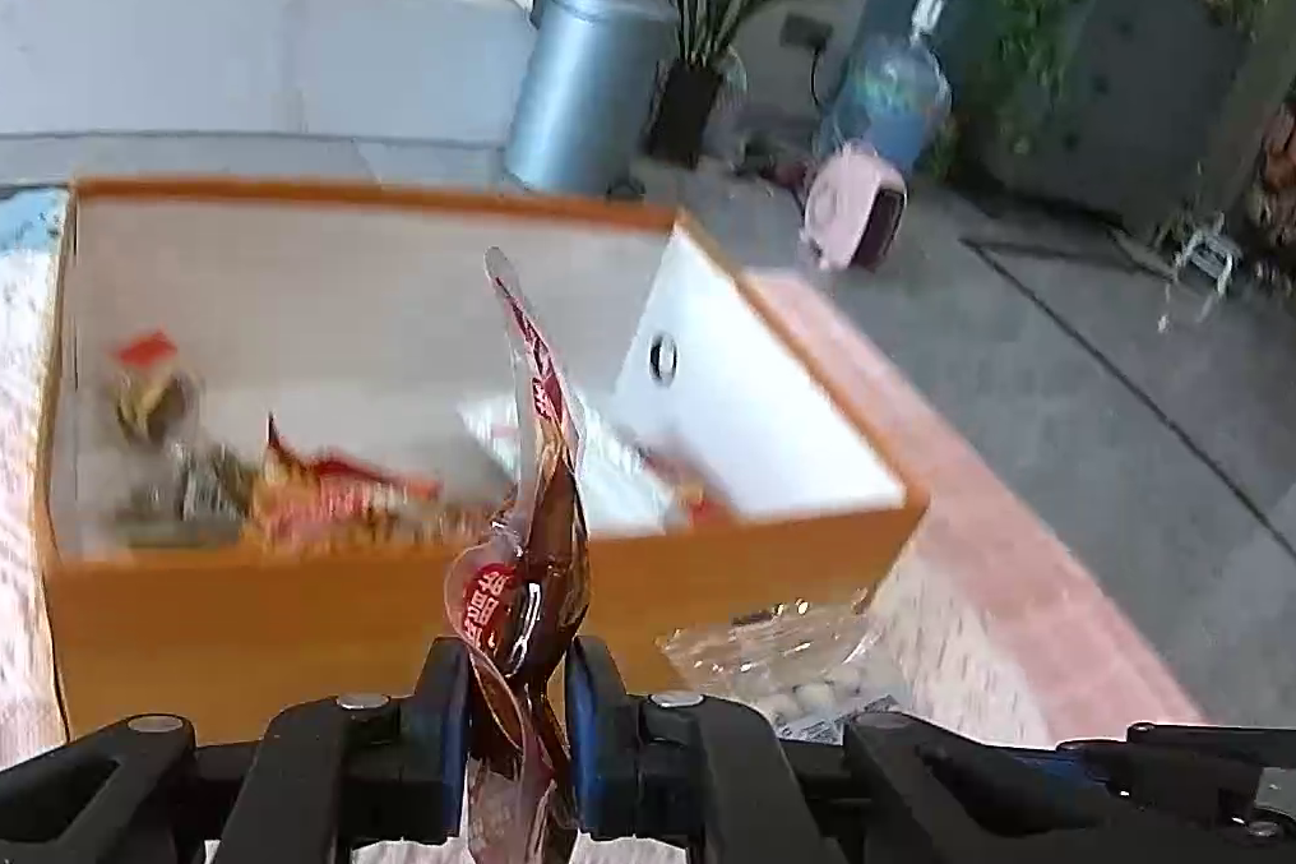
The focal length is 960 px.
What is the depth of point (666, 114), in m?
2.027
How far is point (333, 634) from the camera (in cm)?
24.8
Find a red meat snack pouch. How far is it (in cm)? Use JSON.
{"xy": [521, 586], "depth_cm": 13.9}
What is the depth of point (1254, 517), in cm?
159.6
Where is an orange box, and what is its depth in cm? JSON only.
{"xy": [343, 310], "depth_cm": 43.0}
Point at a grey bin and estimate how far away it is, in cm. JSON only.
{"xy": [605, 38], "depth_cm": 156.1}
